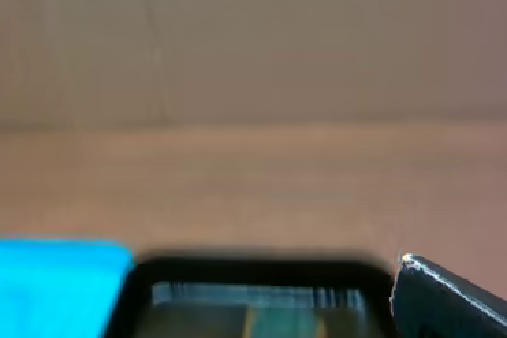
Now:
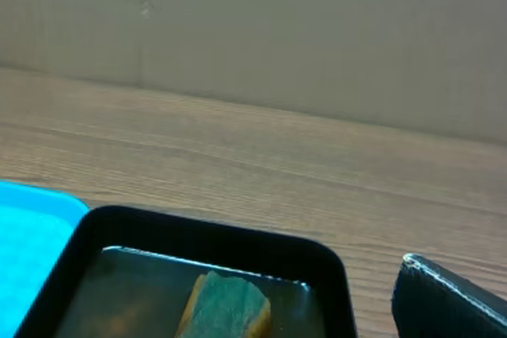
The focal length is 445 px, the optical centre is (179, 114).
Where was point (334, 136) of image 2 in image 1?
[370, 140]
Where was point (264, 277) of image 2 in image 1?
[317, 302]
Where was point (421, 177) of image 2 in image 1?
[469, 168]
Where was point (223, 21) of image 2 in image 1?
[237, 45]
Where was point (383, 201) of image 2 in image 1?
[431, 202]
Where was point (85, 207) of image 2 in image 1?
[129, 255]
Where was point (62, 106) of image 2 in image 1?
[95, 155]
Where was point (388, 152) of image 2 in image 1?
[430, 148]
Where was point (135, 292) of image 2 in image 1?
[189, 336]
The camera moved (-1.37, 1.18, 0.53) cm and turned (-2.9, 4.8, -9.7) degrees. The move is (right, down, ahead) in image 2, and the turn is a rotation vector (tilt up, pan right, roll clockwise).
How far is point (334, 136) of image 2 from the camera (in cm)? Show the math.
Same point in image 1: (370, 140)
Lens distortion: small
With the camera's turn undone = (370, 140) rotated by (2.9, -4.8, 9.7) degrees = (322, 145)
Shift in x = 322 - 334 = -12 px
Pixels from centre = 322 - 179 = 143 px
Depth = (focal length · move right - pixels from centre · move ahead) / shift = (445 · (-1.37) - 143 · 0.53) / (-12) = (-609.65 - 75.79) / (-12) = -685.44 / (-12) = 57.1 cm
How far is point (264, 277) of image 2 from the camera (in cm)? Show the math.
Same point in image 1: (317, 302)
Lens distortion: small
With the camera's turn undone = (317, 302) rotated by (2.9, -4.8, 9.7) degrees = (245, 289)
Shift in x = 245 - 264 = -19 px
Pixels from centre = 245 - 179 = 66 px
Depth = (focal length · move right - pixels from centre · move ahead) / shift = (445 · (-1.37) - 66 · 0.53) / (-19) = (-609.65 - 34.98) / (-19) = -644.63 / (-19) = 33.9 cm
